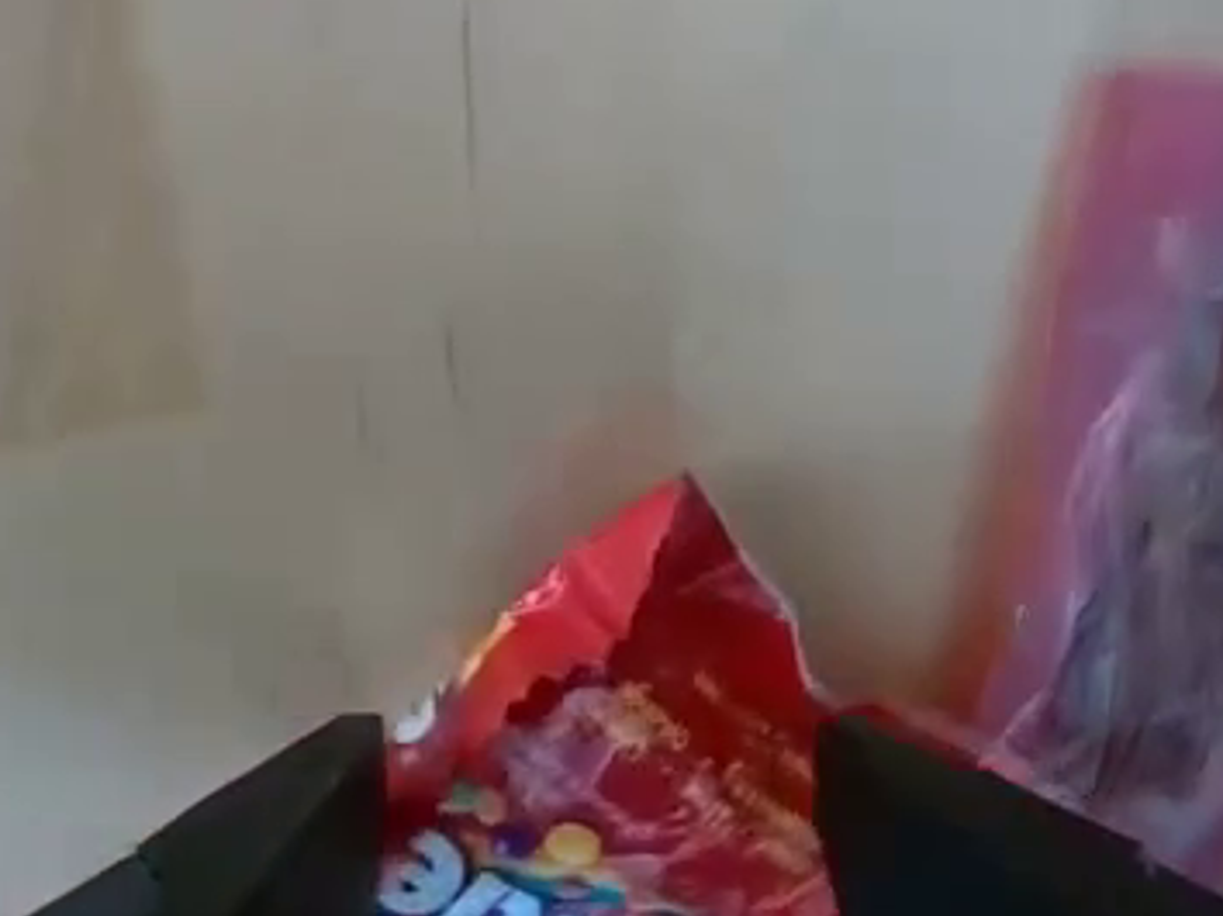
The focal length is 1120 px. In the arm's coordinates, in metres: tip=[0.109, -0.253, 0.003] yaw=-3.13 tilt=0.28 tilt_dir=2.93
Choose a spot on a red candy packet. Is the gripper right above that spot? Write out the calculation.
Red candy packet: pixel (595, 876)
Spot straight below the gripper: (618, 768)
Error right in the image: about -0.003 m
Error up in the image: about -0.009 m
Image right, in the arm's axes = (cos(yaw), sin(yaw)) = (cos(-3.13), sin(-3.13)) = (-1.000, -0.012)
Image up, in the arm's axes = (-sin(yaw), cos(yaw)) = (0.012, -1.000)
Move = error right * image right + error up * image up = -0.003 * (-1.000, -0.012) + (-0.009) * (0.012, -1.000) = (0.003, 0.009) m
New position = tip + move = (0.109, -0.253) + (0.003, 0.009) = (0.112, -0.244) m
Distance to move = sqrt(0.003^2 + 0.009^2) = 0.009 m
Lined up (within 0.02 m)? 0.009 < 0.02, so yes
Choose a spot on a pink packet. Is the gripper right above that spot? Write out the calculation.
Pink packet: pixel (1200, 461)
Spot straight below the gripper: (618, 768)
Error right in the image: about 0.076 m
Error up in the image: about 0.021 m
Image right, in the arm's axes = (cos(yaw), sin(yaw)) = (cos(-3.13), sin(-3.13)) = (-1.000, -0.012)
Image up, in the arm's axes = (-sin(yaw), cos(yaw)) = (0.012, -1.000)
Move = error right * image right + error up * image up = 0.076 * (-1.000, -0.012) + 0.021 * (0.012, -1.000) = (-0.076, -0.022) m
New position = tip + move = (0.109, -0.253) + (-0.076, -0.022) = (0.033, -0.275) m
Distance to move = sqrt((-0.076)^2 + (-0.022)^2) = 0.079 m
Lined up (within 0.02 m)? 0.079 >= 0.02, so no
